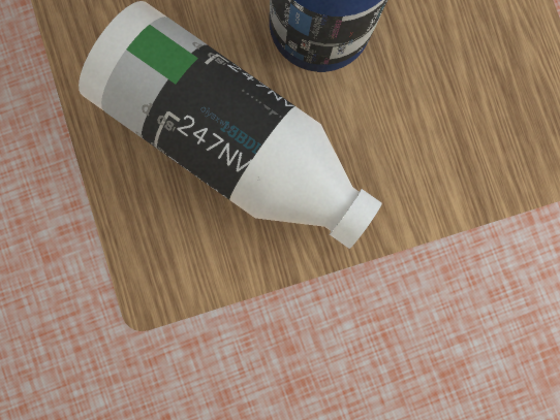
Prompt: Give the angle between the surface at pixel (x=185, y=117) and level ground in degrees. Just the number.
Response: 22

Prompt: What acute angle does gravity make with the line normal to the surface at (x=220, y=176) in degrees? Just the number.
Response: 56

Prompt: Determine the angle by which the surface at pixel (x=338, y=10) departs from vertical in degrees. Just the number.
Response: 0

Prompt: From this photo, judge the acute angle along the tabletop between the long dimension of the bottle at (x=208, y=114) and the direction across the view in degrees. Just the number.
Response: 35

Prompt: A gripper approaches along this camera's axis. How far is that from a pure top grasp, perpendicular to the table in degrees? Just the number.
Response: 6

